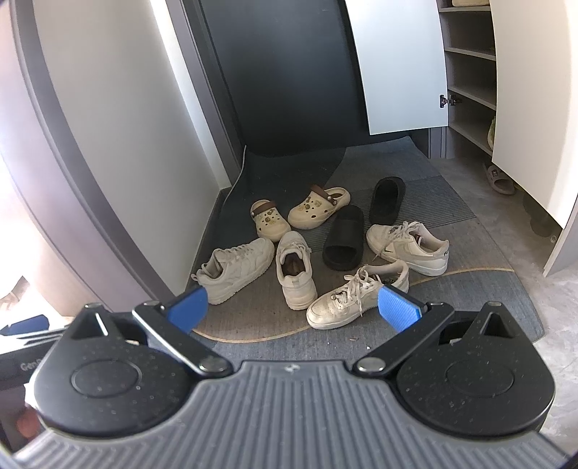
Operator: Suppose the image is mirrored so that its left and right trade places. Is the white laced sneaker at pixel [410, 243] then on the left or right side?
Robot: left
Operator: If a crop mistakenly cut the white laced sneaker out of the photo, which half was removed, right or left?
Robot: right
